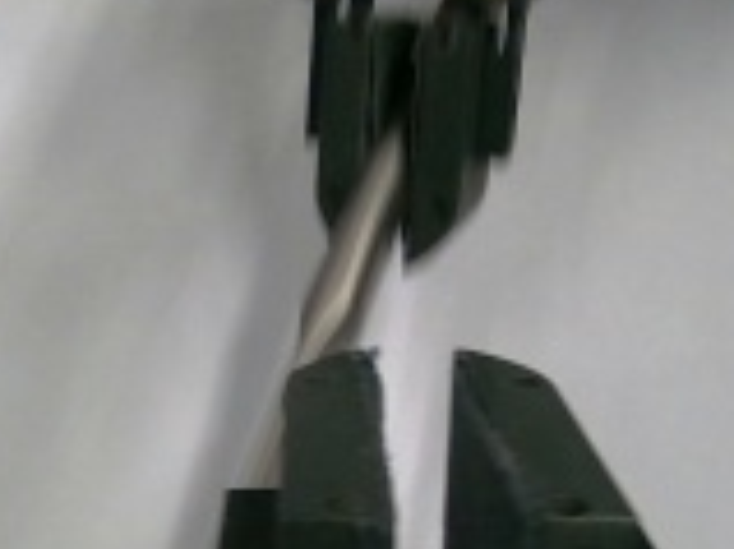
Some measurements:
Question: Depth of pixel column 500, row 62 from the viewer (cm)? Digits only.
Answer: 16.5

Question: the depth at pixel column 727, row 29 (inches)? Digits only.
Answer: 10.6

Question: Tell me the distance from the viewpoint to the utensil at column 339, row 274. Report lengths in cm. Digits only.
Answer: 16.1

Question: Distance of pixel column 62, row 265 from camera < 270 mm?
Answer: Yes

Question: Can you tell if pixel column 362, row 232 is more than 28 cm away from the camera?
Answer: No

